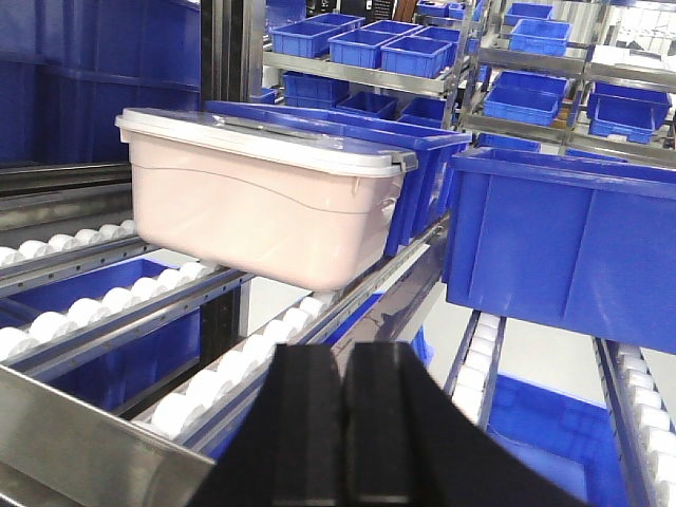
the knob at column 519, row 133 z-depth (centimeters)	not in frame
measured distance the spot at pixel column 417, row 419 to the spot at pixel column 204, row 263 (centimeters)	54
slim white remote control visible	NO
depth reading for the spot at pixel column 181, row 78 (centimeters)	104
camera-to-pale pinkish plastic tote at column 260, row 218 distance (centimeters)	54
